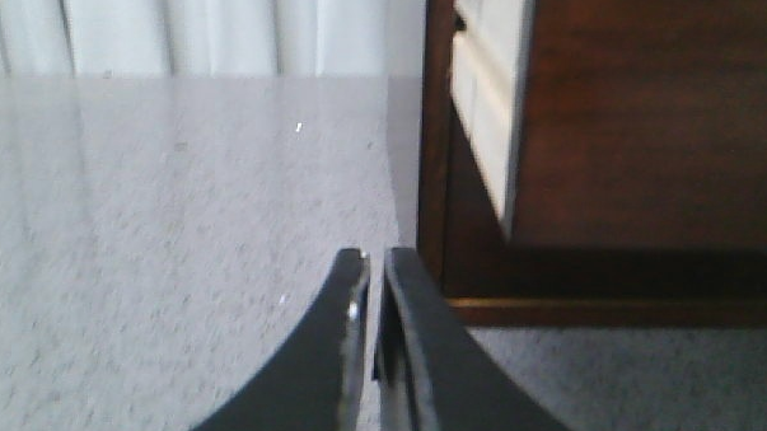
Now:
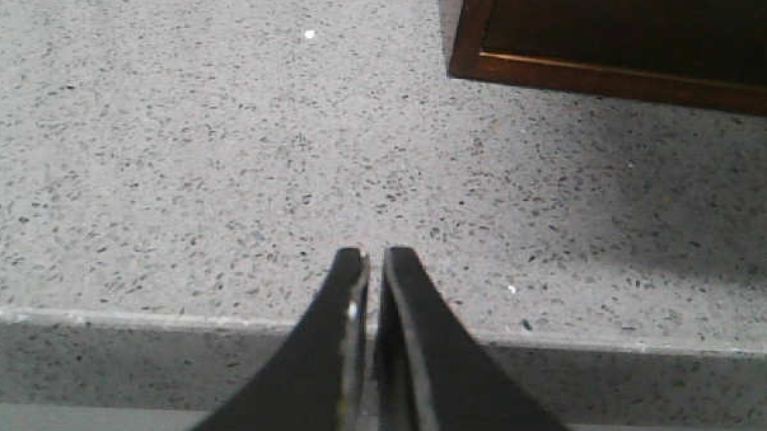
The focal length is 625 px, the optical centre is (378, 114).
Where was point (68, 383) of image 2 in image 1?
out of view
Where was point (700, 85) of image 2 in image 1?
[646, 308]
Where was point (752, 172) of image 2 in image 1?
[711, 393]
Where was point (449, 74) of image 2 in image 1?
hidden
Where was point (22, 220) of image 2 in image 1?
out of view
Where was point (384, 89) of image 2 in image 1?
hidden
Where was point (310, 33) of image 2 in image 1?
[283, 296]
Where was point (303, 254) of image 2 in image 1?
out of view
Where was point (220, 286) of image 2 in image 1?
out of view
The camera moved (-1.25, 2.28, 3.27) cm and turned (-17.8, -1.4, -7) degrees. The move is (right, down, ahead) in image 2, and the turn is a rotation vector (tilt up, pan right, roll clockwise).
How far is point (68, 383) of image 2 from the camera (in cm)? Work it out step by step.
In image 1: out of view, so can't triangulate
Depth by eye ≈ 16.8 cm
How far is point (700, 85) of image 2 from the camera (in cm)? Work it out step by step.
In image 1: (646, 308)
Lens distortion: small
Without the rotation = (646, 308) rotated by (17.8, 1.4, 7) degrees = (637, 140)
Shift in x = 637 - 700 = -63 px
Pixels from centre = 637 - 378 = 259 px
Depth = (focal length * move right - pixels from centre * move ahead) / shift = (625 * (-1.25) - 259 * 3.27) / (-63) = (-781.25 - 846.93) / (-63) = -1628.18 / (-63) = 25.8 cm
